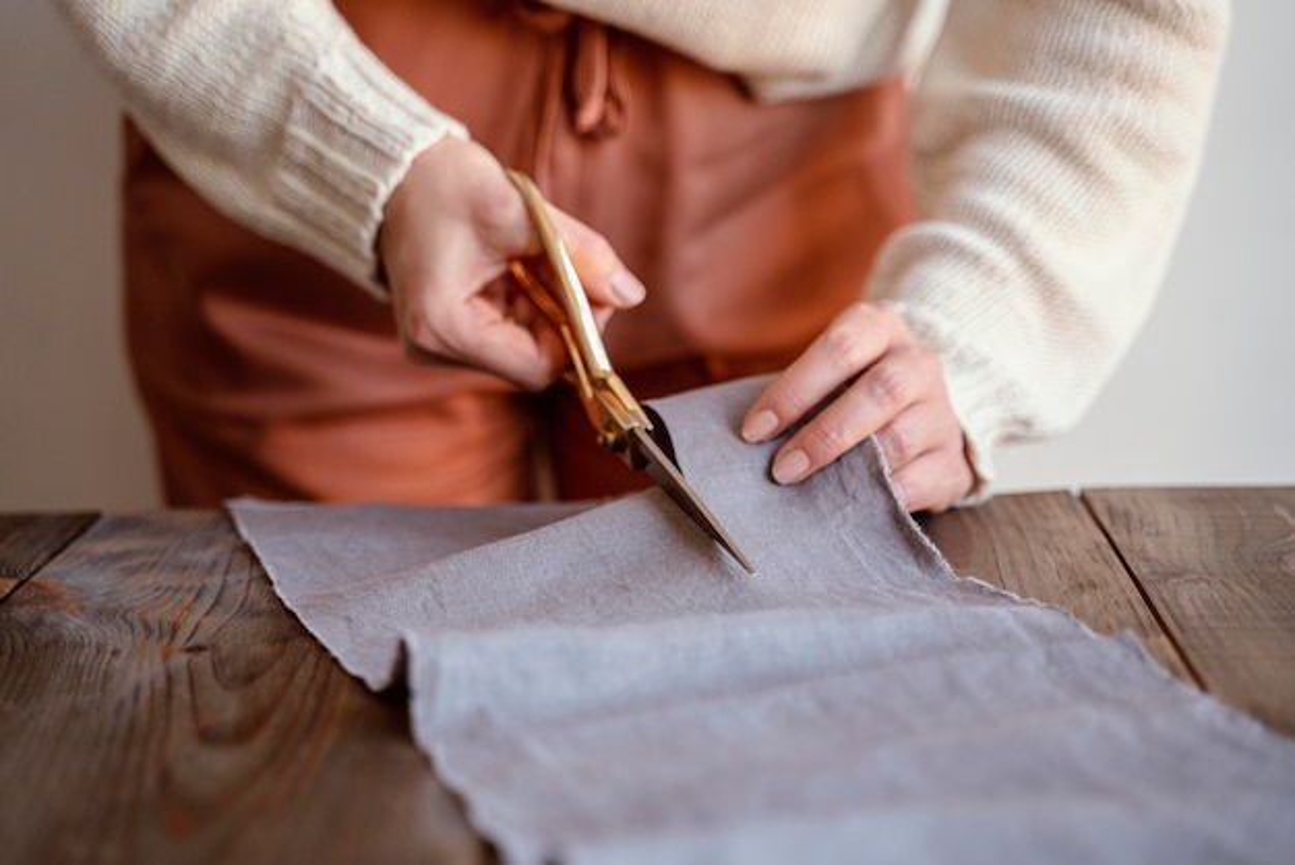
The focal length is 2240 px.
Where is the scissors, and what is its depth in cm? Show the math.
Position in the image: (600, 377)
Opposite edges: (509, 170), (749, 572)
Apparent span = sqrt((749 - 509)^2 + (572 - 170)^2) = 468 px
Real span: about 17.4 cm
Distance = focal length * real span / apparent span = 2240 * 17.4 / 468 = 83.3 cm
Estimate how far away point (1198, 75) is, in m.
0.93
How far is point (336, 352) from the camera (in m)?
1.05
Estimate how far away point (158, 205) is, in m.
1.05
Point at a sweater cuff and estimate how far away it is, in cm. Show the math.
Position in the image: (350, 158)
Opposite edges: (327, 261), (375, 56)
Apparent span = sqrt((375 - 327)^2 + (261 - 56)^2) = 211 px
Real span: about 8.5 cm
Distance = focal length * real span / apparent span = 2240 * 8.5 / 211 = 90.2 cm
